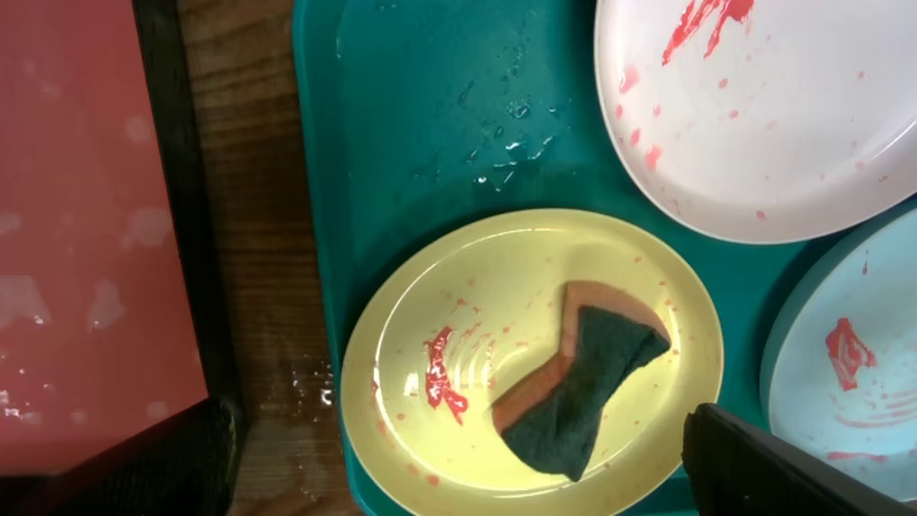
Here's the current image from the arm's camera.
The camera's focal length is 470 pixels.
Depth-wise, along the approach, the top plate at (x=760, y=91) lies in front of the fingers by 14.2 cm.
The distance separating the turquoise tray at (x=453, y=128) from the fingertips is 13.9 cm.
In this camera frame, the fingers aim at the top plate at (x=760, y=91) once they move up.
In this image, the top plate at (x=760, y=91) sits on the gripper's right.
